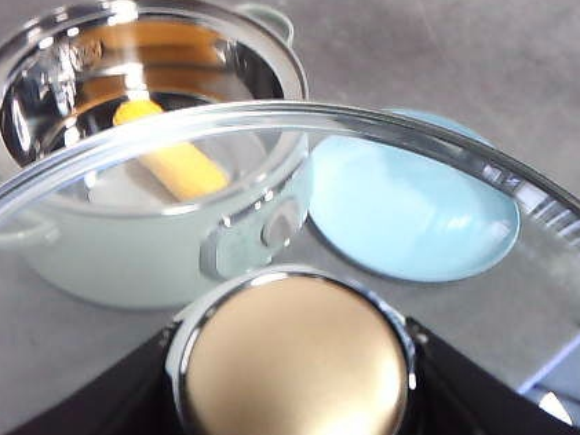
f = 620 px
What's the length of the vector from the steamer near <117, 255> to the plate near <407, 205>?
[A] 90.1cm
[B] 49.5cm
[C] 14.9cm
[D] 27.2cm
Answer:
D
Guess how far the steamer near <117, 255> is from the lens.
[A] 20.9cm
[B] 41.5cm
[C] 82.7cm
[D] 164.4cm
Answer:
B
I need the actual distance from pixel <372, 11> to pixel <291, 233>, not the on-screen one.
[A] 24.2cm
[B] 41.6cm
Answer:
B
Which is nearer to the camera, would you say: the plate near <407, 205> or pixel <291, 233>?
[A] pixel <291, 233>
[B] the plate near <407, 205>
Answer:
A
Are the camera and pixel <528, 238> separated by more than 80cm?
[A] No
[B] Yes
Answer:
A
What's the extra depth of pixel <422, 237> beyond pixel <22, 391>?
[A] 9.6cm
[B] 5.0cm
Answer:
A
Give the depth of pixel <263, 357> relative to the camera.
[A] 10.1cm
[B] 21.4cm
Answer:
A
